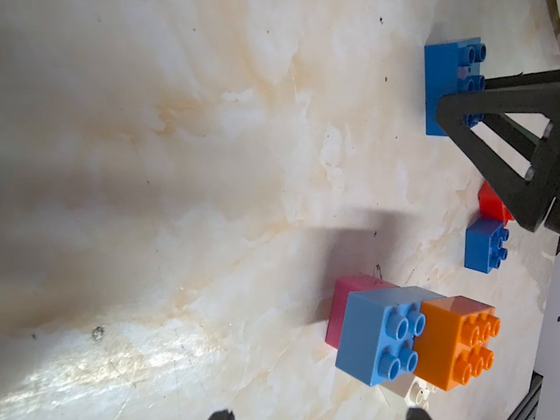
- Which is further into the scene, pixel (272, 37) or pixel (101, 131)?
- pixel (272, 37)
- How far would I have to move to get from pixel (174, 99) to pixel (414, 139) in a straight line?
- 14.7 centimetres
- Is the distance from the camera to pixel (41, 102) greater than the distance to pixel (174, 99)?
- no
- distance from camera to pixel (523, 364)?
- 53.3 centimetres
- Taking depth into account, what's the distance between pixel (523, 364) and pixel (272, 37)?
- 59.6 centimetres
- What's the depth of pixel (414, 139) in this frame?
- 21.7 centimetres
